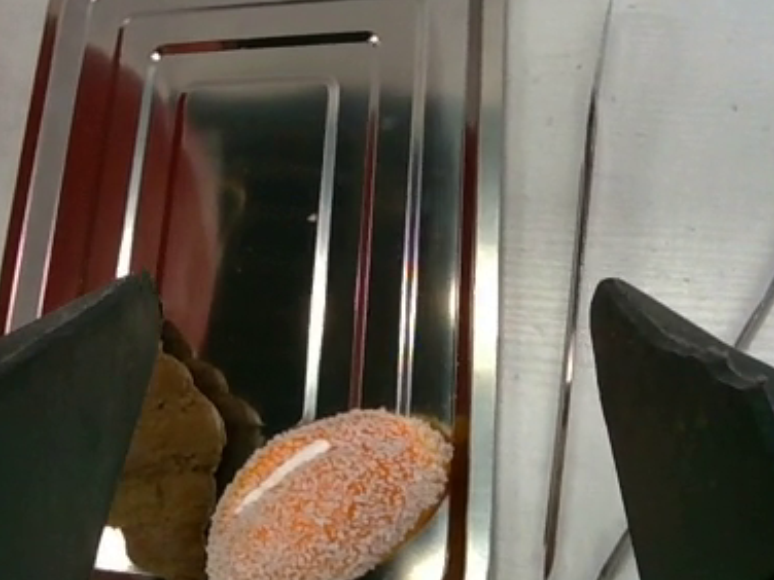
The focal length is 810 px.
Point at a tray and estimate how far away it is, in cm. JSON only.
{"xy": [266, 124], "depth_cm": 41.4}
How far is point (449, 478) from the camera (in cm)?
34.7
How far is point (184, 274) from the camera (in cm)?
40.4
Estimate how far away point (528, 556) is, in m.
0.333
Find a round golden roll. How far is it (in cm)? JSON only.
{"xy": [338, 488], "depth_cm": 31.0}
